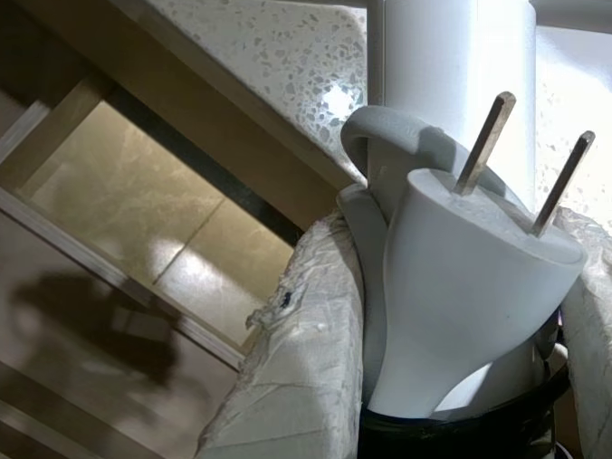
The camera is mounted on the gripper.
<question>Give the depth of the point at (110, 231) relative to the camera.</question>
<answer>Roughly 0.995 m from the viewpoint.</answer>
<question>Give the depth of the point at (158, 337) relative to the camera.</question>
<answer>Roughly 0.778 m from the viewpoint.</answer>
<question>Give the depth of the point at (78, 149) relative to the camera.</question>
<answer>Roughly 0.986 m from the viewpoint.</answer>
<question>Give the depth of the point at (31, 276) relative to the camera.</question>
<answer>Roughly 0.749 m from the viewpoint.</answer>
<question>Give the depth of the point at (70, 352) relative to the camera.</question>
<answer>Roughly 0.759 m from the viewpoint.</answer>
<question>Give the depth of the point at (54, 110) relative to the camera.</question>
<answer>Roughly 0.683 m from the viewpoint.</answer>
